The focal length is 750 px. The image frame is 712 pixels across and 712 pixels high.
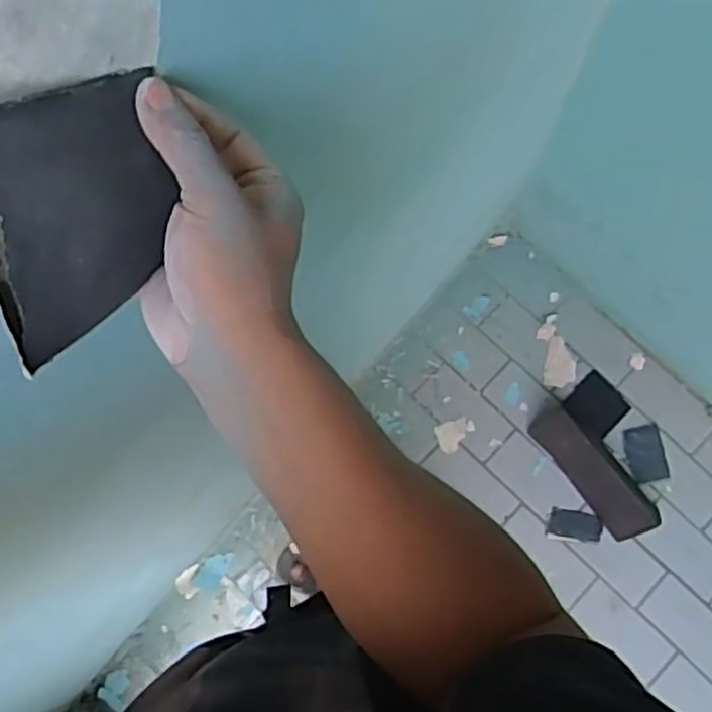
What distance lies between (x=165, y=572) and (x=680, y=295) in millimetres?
1095

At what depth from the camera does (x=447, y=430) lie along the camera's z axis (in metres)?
1.527

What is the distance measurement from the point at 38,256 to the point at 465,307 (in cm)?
135.6

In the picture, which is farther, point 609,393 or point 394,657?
point 609,393

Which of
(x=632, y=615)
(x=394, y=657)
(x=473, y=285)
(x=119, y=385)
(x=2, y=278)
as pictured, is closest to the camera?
(x=2, y=278)

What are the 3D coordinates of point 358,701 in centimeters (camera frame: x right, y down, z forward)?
(0.1, 19.3, 41.8)

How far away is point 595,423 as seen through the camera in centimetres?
152.8

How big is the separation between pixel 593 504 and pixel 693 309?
1.386ft

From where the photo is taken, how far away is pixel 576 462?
1.483m

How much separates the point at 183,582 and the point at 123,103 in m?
1.239

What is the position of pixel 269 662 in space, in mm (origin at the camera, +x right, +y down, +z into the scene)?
(-50, 178, 436)

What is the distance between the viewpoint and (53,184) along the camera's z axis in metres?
0.297

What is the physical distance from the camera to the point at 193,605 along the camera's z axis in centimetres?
145.3

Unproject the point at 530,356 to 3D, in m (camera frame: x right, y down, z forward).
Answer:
(0.365, 0.001, 1.562)

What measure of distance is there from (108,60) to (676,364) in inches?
55.16

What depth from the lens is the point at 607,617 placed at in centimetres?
143.7

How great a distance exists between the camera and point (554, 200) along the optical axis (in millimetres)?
1501

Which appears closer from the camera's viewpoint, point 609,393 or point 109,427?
point 109,427

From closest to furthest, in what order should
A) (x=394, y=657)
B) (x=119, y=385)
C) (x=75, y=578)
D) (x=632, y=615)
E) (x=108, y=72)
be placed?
(x=108, y=72) < (x=394, y=657) < (x=119, y=385) < (x=75, y=578) < (x=632, y=615)

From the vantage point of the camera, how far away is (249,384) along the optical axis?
0.354 metres

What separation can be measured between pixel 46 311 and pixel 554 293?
1384 millimetres

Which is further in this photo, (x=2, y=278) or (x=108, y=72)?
(x=108, y=72)

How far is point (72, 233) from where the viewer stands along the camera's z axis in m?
0.307
